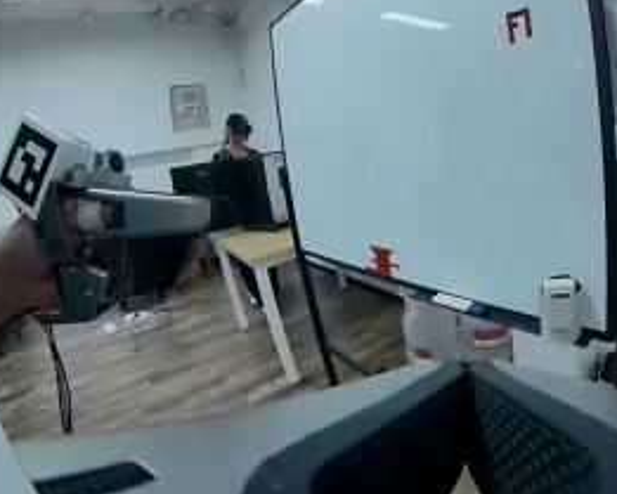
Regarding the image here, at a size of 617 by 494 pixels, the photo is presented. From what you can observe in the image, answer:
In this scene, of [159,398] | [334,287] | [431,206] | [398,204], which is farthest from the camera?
[334,287]

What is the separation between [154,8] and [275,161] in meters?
3.548

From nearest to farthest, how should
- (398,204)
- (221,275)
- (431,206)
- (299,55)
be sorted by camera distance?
1. (431,206)
2. (398,204)
3. (299,55)
4. (221,275)

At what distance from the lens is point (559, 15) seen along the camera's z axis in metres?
0.389

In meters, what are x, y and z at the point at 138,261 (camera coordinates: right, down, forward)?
(-0.151, 0.014, 0.337)

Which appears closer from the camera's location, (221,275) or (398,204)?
(398,204)

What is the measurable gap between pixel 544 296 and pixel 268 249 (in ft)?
5.381

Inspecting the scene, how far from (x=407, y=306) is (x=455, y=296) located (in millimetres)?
977

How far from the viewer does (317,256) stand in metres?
1.416

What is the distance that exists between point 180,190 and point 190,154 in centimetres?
243.4

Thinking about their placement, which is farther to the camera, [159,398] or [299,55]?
[159,398]

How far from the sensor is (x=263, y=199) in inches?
94.79

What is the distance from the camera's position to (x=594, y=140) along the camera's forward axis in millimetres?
406

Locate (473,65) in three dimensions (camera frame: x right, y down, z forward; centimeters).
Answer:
(29.2, -34.8, 56.8)

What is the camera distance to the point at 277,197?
2.393 meters

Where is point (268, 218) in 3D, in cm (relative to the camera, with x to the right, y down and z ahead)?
(-25.9, -17.9, 242.1)

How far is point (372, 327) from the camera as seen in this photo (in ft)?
8.080

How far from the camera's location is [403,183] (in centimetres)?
85.4

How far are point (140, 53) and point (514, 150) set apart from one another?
524.0cm

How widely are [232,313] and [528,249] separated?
2.990 metres

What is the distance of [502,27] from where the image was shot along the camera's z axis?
490mm

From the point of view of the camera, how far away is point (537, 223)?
545 millimetres

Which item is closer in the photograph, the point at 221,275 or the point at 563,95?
the point at 563,95
